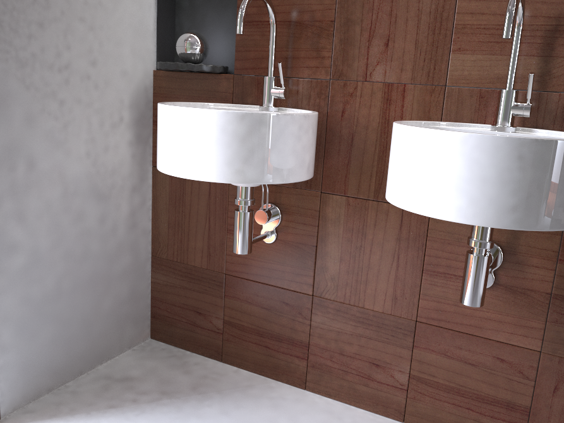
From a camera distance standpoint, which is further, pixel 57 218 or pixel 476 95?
pixel 57 218

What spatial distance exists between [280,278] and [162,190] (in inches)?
20.3

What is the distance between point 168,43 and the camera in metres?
1.88

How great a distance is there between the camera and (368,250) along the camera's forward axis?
1581mm

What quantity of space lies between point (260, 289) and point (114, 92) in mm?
755

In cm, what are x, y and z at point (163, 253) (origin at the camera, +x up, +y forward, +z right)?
(-15, 194, -41)

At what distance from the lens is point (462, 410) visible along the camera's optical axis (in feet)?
5.01

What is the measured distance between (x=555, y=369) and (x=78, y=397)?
51.7 inches

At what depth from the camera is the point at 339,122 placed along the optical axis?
5.11ft

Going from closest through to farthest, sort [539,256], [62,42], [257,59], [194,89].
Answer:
[539,256]
[62,42]
[257,59]
[194,89]

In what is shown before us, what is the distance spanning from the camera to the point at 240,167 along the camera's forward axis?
129 cm

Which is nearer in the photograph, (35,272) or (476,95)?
(476,95)

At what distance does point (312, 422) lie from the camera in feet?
5.23

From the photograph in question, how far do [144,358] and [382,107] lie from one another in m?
1.14

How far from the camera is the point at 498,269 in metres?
1.42

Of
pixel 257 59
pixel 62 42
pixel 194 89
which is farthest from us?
pixel 194 89

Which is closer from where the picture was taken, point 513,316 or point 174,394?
point 513,316

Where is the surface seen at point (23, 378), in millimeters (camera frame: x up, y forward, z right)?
(-468, 1561, -725)

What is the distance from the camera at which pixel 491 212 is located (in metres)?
1.01

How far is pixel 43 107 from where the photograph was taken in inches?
58.4

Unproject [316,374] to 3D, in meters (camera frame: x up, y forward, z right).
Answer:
(-0.50, 1.73, 0.11)

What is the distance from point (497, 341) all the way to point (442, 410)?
0.26 metres

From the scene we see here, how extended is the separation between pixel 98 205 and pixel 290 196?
59 centimetres
